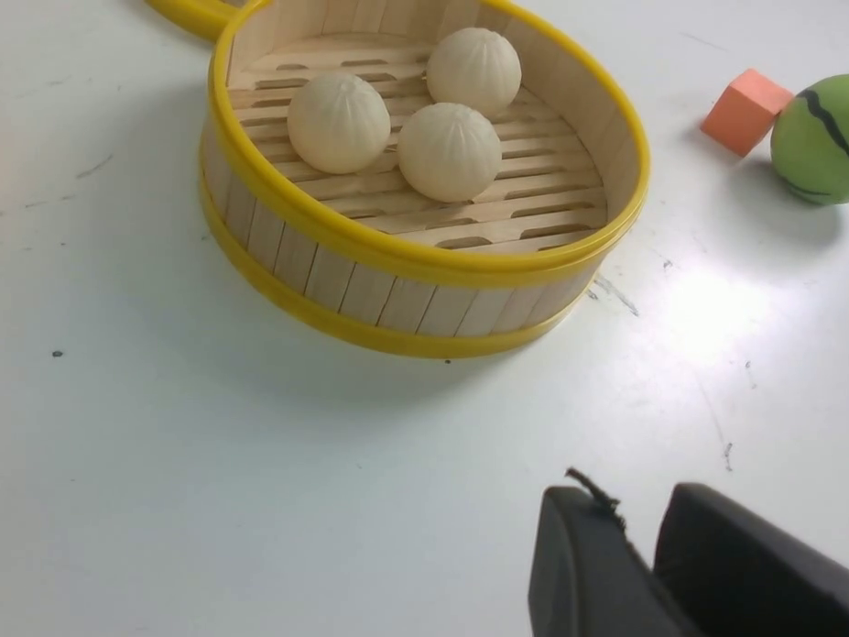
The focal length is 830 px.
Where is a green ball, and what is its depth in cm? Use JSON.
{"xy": [831, 134], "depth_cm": 47.6}
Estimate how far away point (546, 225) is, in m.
0.420
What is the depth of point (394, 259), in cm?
34.4
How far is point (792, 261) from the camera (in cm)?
50.5
